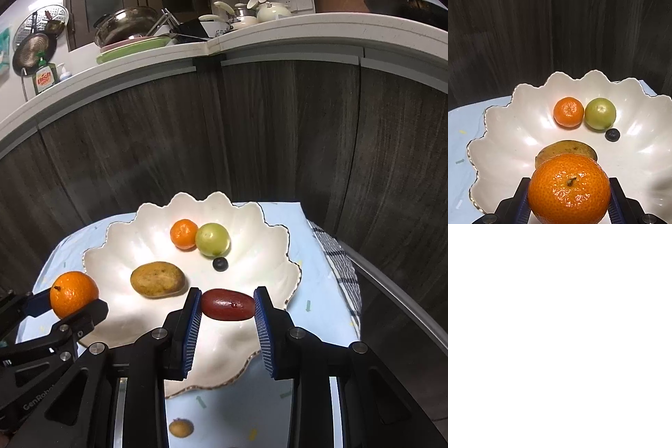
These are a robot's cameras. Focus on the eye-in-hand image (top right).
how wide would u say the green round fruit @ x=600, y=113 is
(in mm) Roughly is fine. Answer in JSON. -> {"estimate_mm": 48}
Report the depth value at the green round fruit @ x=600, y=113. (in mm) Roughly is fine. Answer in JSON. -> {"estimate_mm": 276}
